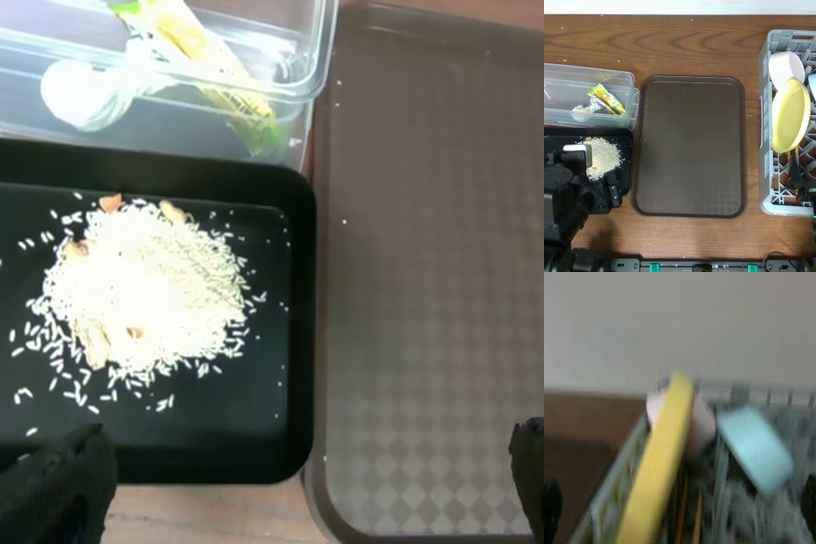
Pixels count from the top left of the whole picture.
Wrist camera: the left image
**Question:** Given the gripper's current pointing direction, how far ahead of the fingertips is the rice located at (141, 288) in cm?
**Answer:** It's 19.7 centimetres.

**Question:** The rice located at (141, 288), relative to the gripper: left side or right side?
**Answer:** My answer: left.

